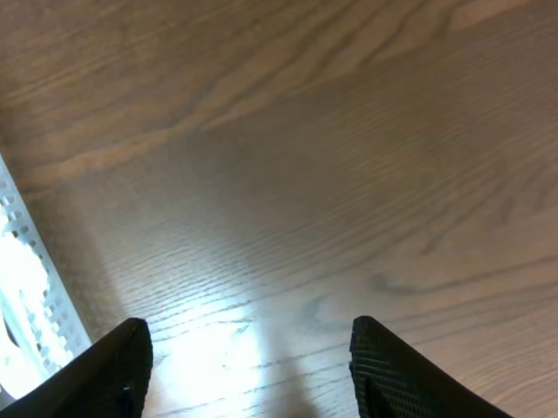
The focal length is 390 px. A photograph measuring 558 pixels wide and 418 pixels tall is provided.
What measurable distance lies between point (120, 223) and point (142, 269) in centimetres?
4.7

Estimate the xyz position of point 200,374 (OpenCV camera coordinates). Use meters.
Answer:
(-0.076, 0.160, 0.365)

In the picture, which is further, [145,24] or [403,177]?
[403,177]

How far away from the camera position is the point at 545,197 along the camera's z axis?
37.4 centimetres

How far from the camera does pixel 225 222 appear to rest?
342mm

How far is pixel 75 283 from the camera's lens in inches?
13.18

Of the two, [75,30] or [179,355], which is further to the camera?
[179,355]

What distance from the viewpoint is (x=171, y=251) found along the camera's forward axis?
0.34 m

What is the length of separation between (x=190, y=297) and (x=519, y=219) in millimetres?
313

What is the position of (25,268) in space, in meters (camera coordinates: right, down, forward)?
(-0.205, 0.048, 0.292)

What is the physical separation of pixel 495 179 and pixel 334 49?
0.615 feet

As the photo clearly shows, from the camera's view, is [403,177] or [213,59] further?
[403,177]

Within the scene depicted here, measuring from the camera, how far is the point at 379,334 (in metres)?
0.08

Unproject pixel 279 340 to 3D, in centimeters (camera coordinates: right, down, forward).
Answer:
(-0.1, 12.5, 36.8)

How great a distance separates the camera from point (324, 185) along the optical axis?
13.65 inches

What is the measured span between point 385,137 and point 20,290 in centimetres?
32.1

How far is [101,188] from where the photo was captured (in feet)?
1.06

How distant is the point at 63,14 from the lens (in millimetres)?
295

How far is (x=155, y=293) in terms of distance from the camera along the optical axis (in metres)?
0.35

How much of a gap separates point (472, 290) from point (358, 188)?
151 millimetres

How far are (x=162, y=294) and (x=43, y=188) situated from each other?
14.1 centimetres
